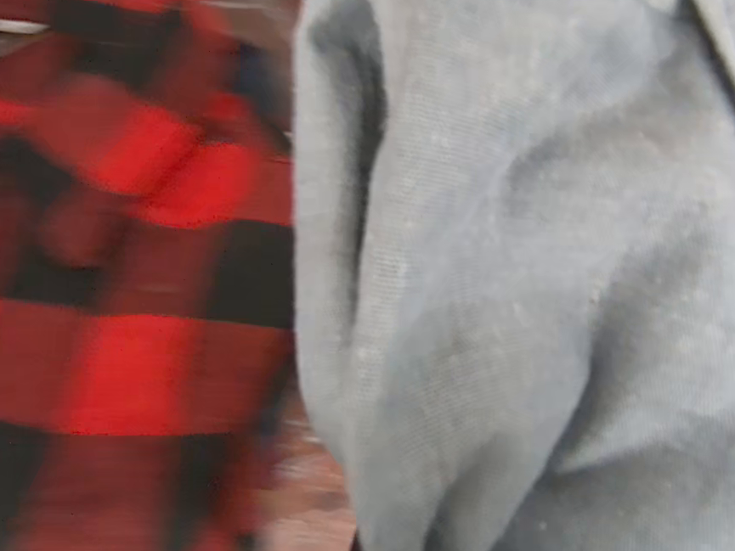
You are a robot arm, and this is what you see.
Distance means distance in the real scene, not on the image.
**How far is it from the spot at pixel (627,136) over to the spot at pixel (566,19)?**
roughly 1.8 cm

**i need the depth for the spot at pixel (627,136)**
roughly 8.0 cm

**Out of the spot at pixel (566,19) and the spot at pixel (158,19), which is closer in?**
the spot at pixel (566,19)

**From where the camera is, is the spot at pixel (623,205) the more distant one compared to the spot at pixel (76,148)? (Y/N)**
N

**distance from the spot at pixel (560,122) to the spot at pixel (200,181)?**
roughly 18.5 cm

